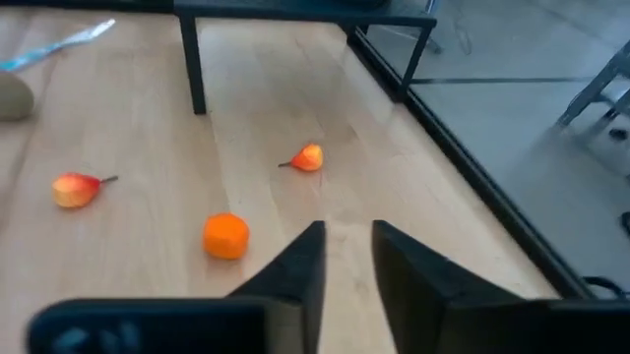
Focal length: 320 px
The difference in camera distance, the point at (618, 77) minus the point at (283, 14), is 1.823 m.
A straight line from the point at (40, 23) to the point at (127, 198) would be 0.403 m long.
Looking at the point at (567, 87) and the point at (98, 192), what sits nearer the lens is the point at (98, 192).
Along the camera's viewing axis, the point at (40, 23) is 0.492 m out.
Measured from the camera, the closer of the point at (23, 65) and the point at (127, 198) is the point at (127, 198).
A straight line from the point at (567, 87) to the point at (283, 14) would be 3.500 m long.
